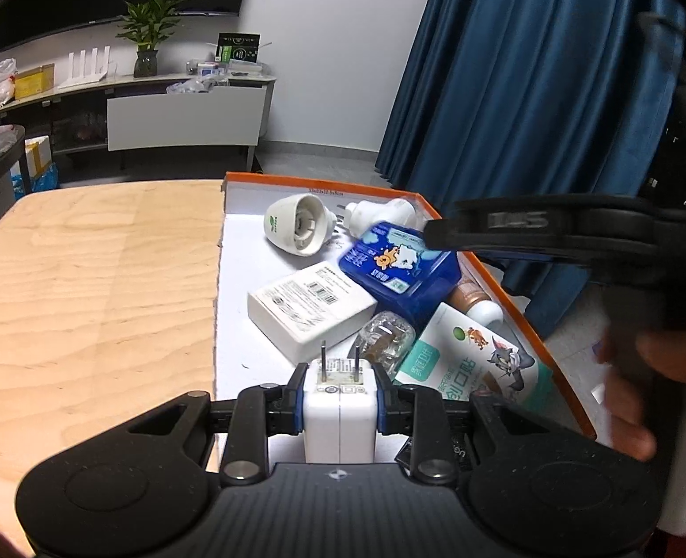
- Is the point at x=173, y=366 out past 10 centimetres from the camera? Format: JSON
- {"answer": true}
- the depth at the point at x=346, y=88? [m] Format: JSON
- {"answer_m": 1.589}
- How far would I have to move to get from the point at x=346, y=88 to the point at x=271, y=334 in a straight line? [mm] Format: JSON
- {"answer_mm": 1749}
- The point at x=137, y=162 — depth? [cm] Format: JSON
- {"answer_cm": 130.3}
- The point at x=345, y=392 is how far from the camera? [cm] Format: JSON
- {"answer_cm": 10.9}
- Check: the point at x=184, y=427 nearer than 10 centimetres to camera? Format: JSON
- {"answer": true}
